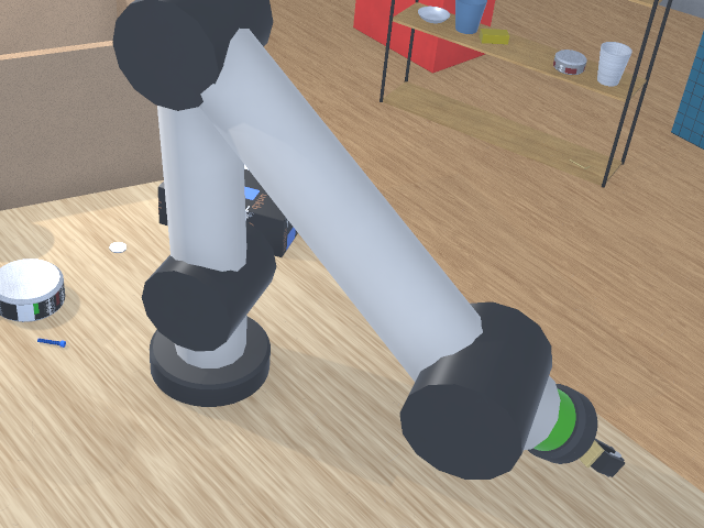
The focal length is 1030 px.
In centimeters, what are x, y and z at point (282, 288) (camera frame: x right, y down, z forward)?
(-8.9, 3.1, 131.2)

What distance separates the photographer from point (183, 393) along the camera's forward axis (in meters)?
1.127

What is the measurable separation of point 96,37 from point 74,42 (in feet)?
0.114

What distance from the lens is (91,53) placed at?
1.313m

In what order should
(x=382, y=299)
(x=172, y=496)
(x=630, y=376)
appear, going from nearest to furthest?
(x=382, y=299) < (x=172, y=496) < (x=630, y=376)

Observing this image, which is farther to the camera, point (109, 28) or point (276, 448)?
point (109, 28)

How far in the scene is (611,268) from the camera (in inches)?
99.46

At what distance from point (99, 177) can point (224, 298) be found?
46.6cm

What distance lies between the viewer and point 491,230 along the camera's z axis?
2609mm

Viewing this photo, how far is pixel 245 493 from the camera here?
105.1cm

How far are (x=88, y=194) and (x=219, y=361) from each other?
0.426 metres

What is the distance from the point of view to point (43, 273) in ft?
4.069

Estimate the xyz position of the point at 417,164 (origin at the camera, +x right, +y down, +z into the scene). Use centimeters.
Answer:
(17.9, -27.2, 282.4)

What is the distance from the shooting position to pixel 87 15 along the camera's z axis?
158.8 centimetres

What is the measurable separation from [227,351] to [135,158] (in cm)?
42.3

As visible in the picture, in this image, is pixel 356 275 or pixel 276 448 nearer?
pixel 356 275

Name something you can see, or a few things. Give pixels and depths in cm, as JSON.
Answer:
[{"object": "can", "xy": [30, 289], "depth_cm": 121.4}]

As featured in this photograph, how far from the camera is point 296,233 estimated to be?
139.9 cm
